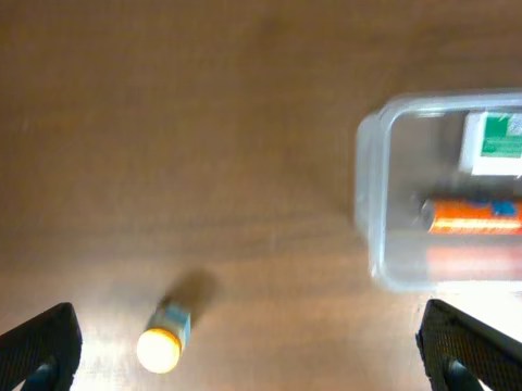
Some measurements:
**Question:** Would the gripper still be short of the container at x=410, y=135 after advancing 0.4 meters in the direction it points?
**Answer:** no

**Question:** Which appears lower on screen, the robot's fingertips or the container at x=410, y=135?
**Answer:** the robot's fingertips

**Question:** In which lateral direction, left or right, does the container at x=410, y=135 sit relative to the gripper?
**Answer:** right

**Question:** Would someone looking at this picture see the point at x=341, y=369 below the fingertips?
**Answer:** yes

